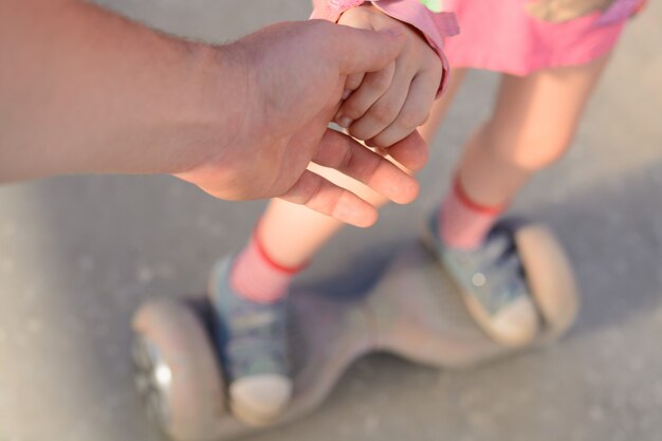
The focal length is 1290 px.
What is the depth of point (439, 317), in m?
1.215
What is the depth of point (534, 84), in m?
1.047
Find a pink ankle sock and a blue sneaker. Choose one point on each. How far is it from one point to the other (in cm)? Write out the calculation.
Pink ankle sock: pixel (464, 219), depth ≈ 119.2 cm
Blue sneaker: pixel (252, 350), depth ≈ 113.4 cm
Offset across the image ≈ 22.4 cm
Depth offset = 119.2 - 113.4 = 5.8 cm
Total distance = sqrt(offset across the image^2 + depth offset^2) = sqrt(22.4^2 + 5.8^2) = 23.1 cm
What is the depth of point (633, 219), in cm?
135.8
